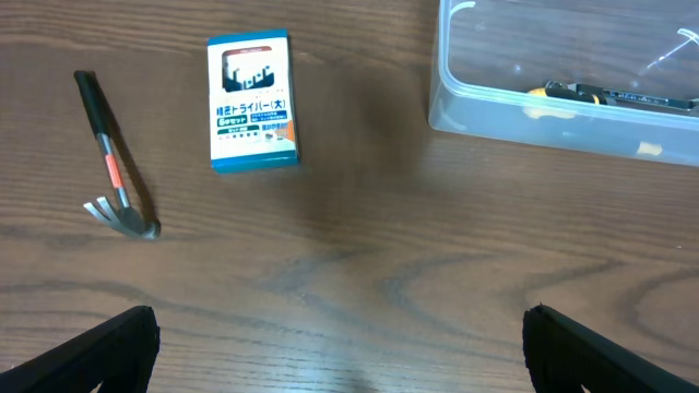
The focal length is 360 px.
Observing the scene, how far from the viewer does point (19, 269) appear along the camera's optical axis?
311 millimetres

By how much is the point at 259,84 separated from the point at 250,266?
170 mm

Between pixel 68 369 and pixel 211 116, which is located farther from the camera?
pixel 211 116

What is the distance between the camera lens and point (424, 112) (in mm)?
347

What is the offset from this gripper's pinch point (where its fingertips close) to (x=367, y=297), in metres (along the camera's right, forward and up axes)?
(0.014, 0.212, -0.054)

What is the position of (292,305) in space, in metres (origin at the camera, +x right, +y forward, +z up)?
(-0.052, 0.305, -0.093)

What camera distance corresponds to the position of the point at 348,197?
0.33 meters

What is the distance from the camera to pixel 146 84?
353 mm

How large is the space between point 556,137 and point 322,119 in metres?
0.22

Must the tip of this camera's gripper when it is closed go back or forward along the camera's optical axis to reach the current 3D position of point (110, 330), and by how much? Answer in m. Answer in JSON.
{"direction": "back", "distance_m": 0.017}

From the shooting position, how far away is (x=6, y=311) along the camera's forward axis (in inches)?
11.94

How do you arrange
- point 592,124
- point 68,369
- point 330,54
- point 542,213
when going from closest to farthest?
point 68,369
point 592,124
point 542,213
point 330,54

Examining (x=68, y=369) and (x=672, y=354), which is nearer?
(x=68, y=369)

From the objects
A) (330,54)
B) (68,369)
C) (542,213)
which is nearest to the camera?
(68,369)

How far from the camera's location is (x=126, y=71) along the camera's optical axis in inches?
14.03

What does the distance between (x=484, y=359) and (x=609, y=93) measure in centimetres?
28.4

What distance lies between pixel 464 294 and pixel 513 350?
6.1 cm

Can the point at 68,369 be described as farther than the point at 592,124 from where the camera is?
No

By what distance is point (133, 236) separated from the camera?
30.0 centimetres

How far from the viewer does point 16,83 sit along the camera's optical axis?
1.157ft

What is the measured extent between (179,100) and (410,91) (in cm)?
22.8

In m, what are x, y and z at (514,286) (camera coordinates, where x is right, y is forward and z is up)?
(0.143, 0.309, -0.079)

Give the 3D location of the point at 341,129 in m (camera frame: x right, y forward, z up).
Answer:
(-0.010, 0.343, 0.065)

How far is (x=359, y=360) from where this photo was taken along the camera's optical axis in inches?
11.63

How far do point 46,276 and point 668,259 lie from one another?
55.4 cm

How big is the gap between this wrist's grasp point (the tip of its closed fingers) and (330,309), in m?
0.22

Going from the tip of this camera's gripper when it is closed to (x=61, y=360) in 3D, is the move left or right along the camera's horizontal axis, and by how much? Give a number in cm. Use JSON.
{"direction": "left", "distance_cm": 5.3}
